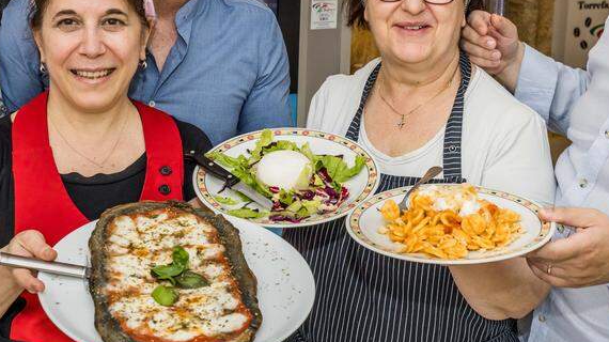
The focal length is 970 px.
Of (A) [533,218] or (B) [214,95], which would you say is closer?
(A) [533,218]

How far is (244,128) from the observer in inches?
91.9

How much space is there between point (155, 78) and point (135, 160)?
1.14 feet

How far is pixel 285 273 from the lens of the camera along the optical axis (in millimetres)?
1761

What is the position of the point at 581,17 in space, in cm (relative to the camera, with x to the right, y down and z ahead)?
(240, -133, 841)

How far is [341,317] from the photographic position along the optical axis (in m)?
1.95

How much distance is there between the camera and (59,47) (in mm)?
1823

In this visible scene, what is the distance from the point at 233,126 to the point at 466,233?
82 centimetres

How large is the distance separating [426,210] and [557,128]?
0.85m

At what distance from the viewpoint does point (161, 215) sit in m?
1.83

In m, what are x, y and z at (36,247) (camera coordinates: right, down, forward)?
(-0.43, 0.12, 1.55)

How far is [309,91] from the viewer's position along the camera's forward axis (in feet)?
15.9

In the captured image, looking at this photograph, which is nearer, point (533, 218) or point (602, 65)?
point (533, 218)

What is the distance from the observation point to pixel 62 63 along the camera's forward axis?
184 centimetres

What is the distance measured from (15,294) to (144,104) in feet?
2.05

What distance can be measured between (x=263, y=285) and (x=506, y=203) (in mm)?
455

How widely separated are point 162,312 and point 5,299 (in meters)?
0.26

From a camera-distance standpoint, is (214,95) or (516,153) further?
(214,95)

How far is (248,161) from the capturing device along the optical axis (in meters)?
2.00

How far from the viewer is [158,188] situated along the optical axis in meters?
1.93

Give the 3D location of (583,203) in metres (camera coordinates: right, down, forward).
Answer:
(0.54, 0.06, 1.92)
